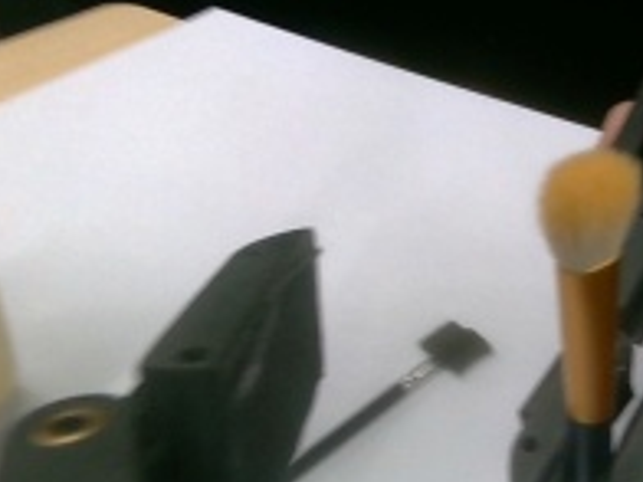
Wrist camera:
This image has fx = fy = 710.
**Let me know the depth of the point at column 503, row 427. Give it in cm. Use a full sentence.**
The point at column 503, row 427 lies at roughly 28.8cm from the camera.

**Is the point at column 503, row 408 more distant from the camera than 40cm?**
No

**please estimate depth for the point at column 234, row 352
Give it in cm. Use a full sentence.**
From where the picture was taken, the point at column 234, row 352 is about 7.1cm away.

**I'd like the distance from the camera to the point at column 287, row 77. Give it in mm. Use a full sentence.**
Seen from the camera, the point at column 287, row 77 lies at a depth of 523mm.

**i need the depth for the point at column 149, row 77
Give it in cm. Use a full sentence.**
In camera coordinates, the point at column 149, row 77 has a depth of 51.1cm.

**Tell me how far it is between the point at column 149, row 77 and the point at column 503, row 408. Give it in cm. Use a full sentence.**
The point at column 149, row 77 and the point at column 503, row 408 are 34.0cm apart.

